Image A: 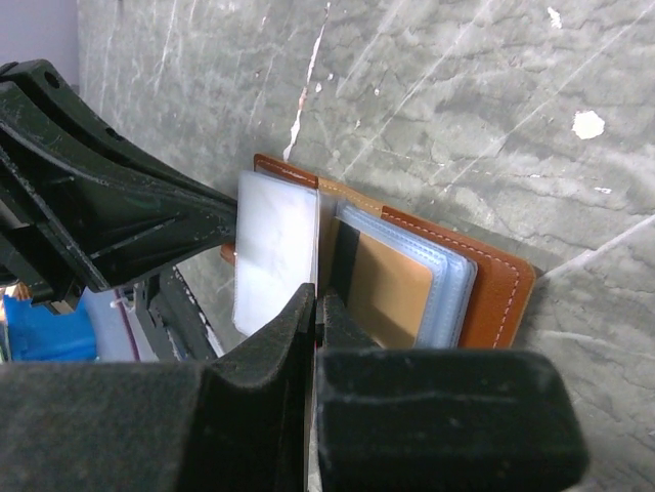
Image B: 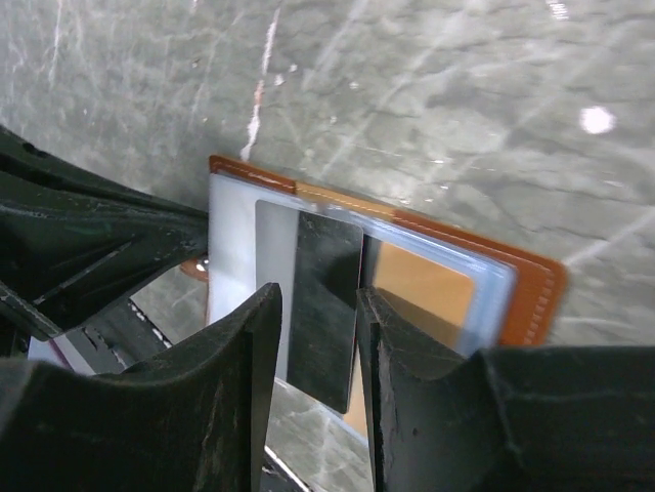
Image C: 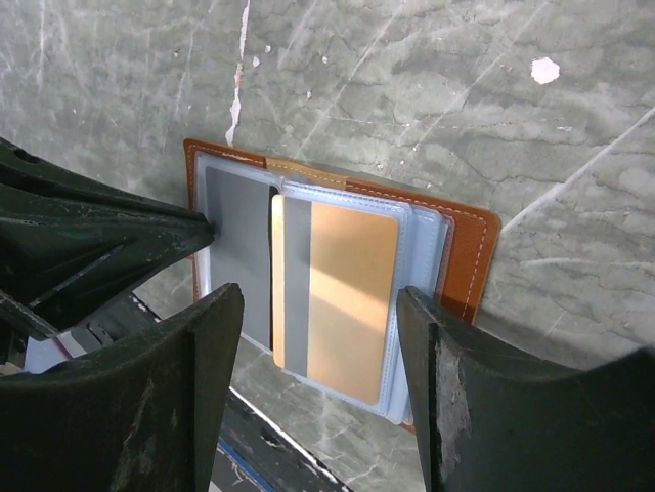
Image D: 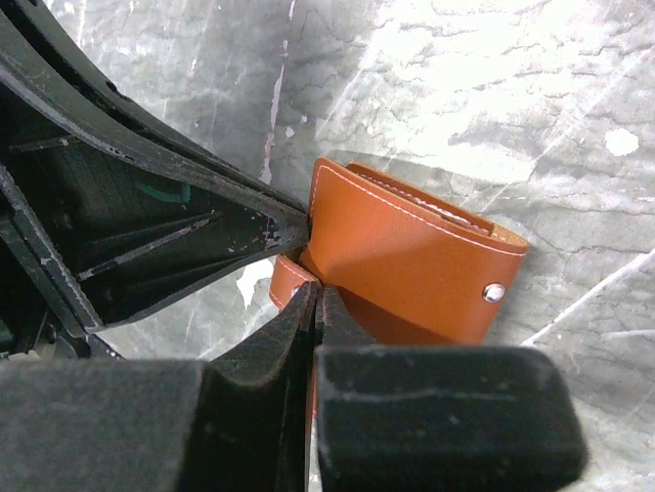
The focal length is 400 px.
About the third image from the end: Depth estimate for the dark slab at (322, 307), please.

about 0.17 m

